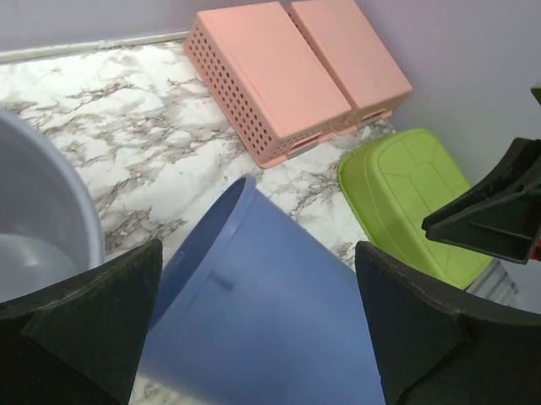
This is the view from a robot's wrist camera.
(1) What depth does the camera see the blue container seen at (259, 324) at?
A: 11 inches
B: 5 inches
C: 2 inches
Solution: A
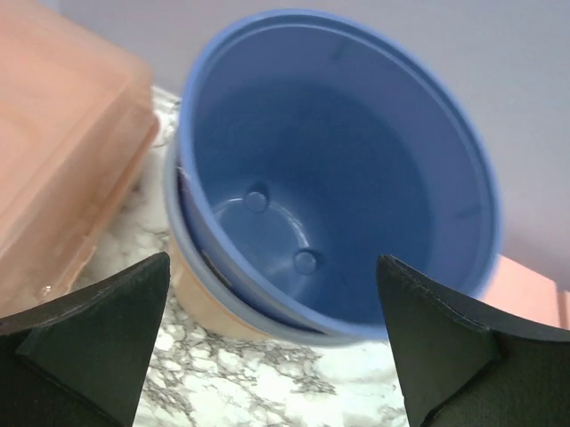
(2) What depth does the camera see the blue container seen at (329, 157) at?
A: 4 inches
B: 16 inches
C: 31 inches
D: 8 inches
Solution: B
